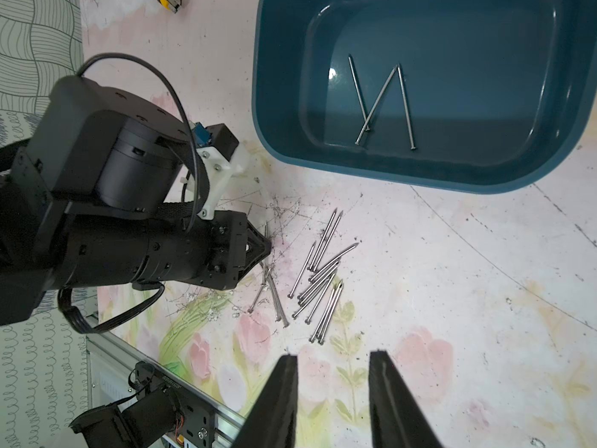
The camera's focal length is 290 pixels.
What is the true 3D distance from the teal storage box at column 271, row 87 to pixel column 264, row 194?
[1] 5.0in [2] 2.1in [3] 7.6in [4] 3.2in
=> [1]
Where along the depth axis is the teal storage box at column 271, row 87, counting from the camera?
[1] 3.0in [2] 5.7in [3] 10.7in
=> [3]
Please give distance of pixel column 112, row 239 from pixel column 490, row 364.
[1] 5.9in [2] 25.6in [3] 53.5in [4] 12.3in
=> [4]
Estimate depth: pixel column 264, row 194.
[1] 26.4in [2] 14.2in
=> [2]
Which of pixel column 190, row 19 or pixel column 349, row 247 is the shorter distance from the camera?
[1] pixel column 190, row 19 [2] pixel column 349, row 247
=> [2]
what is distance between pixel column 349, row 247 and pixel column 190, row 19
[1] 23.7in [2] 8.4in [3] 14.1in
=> [3]
